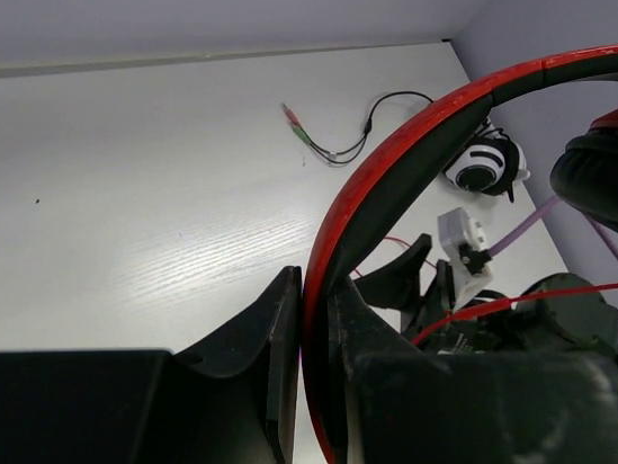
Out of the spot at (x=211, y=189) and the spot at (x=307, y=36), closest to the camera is the spot at (x=211, y=189).
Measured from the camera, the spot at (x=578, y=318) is 0.333 meters away.
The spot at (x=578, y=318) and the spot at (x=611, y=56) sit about 0.287 meters from each other.
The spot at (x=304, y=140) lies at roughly 0.672 meters from the camera.
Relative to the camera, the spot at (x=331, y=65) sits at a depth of 0.745 meters.
